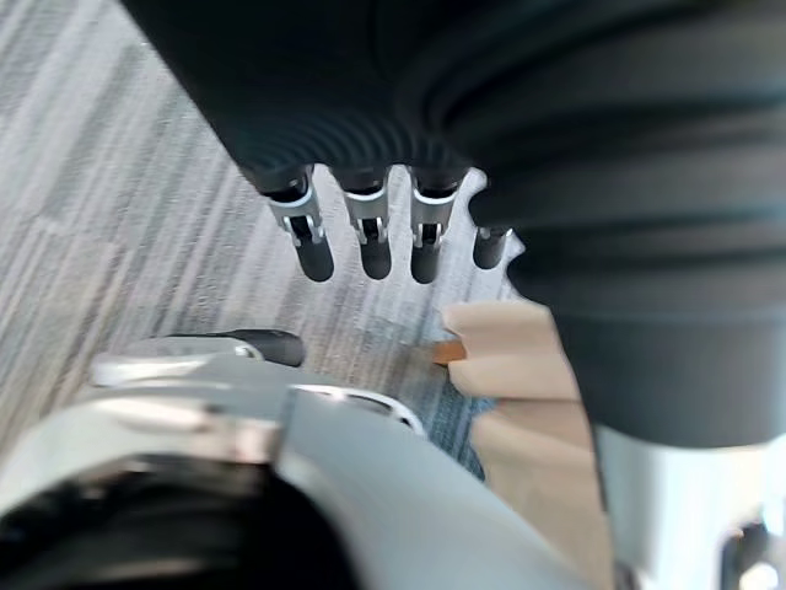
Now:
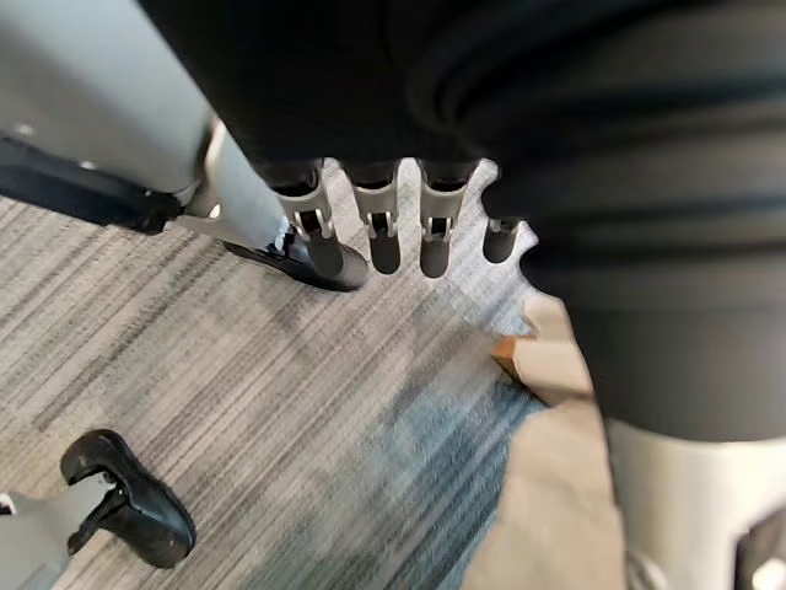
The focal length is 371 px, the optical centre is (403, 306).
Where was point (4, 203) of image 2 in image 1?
out of view
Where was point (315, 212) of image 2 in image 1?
on the gripper
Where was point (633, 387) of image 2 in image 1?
on the gripper
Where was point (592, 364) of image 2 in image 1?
on the gripper
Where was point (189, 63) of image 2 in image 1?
on the gripper
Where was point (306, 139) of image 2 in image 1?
on the gripper
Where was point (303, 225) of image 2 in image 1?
on the gripper
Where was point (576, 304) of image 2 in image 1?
on the gripper
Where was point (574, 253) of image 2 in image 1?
on the gripper
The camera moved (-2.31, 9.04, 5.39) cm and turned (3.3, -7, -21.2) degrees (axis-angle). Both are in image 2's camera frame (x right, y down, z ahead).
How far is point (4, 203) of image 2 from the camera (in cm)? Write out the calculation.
Match in image 1: out of view, so can't triangulate
Depth ≈ 45.0 cm
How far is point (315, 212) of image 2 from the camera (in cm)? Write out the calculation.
Match in image 1: it moves with the camera, so can't triangulate
Depth ≈ 13.4 cm
